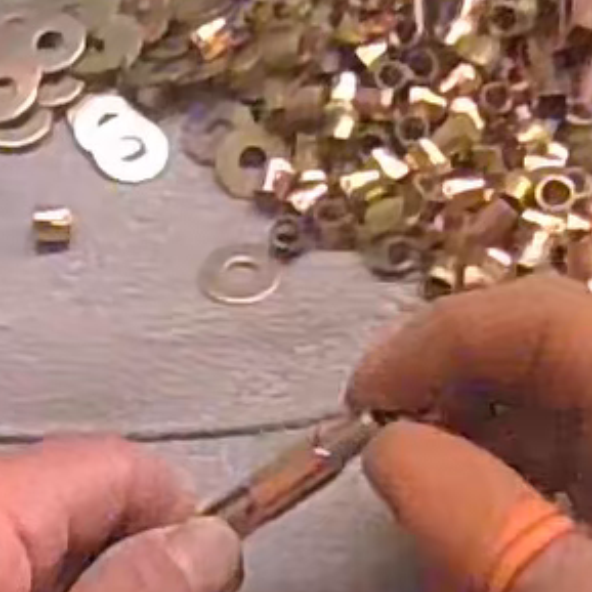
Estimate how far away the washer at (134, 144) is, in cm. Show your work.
Endpoints: (90, 148), (170, 148)
Physical span ~ 2.2 cm
Span in pixels = 170 - 90 = 80 px
Focal length ~ 1190 px
Depth = focal length * physical span / span in pixels = 1190 * 2.2 / 80 = 32.7 cm
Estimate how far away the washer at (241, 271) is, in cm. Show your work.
Endpoints: (198, 275), (282, 275)
Physical span ~ 2.2 cm
Span in pixels = 282 - 198 = 84 px
Depth = focal length * physical span / span in pixels = 1190 * 2.2 / 84 = 31.2 cm
